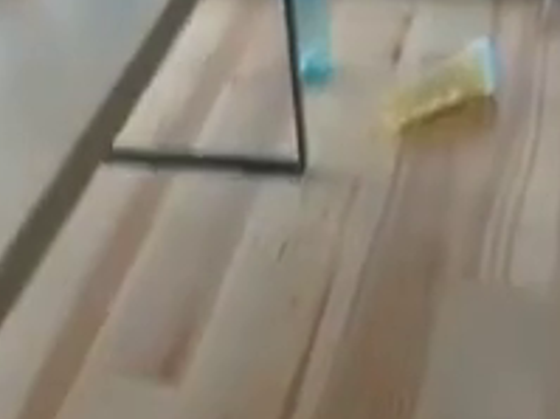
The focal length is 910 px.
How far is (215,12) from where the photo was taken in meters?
0.56

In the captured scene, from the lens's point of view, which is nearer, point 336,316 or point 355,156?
point 336,316

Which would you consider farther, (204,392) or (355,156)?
(355,156)

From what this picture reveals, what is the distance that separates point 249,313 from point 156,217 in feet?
0.26

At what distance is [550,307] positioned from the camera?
35.3 cm

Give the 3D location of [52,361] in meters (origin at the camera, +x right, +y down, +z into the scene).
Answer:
(-0.090, 0.061, 0.359)

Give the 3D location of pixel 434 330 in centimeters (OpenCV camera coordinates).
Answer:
(6.0, 4.7, 35.1)

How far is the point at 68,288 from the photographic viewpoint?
1.288 feet

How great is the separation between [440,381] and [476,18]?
0.864 ft

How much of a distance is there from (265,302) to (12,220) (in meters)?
0.19

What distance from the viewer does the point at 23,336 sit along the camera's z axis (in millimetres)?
372

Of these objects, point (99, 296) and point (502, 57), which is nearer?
point (99, 296)

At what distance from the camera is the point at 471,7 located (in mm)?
537

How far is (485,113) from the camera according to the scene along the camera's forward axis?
456 mm

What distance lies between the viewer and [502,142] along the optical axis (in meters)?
0.44

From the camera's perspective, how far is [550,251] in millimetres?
377

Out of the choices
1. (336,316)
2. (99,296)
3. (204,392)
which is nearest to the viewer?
(204,392)

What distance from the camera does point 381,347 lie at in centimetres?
34.7

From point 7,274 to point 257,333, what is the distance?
0.595 feet

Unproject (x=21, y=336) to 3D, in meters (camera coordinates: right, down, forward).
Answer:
(-0.106, 0.052, 0.373)

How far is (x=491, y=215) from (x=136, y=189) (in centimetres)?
16.6

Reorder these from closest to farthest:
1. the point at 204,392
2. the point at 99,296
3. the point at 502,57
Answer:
the point at 204,392 < the point at 99,296 < the point at 502,57

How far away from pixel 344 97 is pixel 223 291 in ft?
0.48
